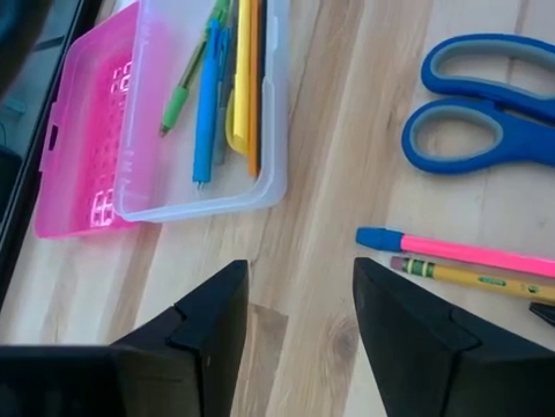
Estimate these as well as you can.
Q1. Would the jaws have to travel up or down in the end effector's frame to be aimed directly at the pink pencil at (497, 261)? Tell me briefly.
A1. Shift down.

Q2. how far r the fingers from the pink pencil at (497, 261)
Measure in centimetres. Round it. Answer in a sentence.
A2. The pink pencil at (497, 261) lies roughly 11 cm from the fingertips.

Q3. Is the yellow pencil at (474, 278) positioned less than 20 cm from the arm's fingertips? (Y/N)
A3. Y

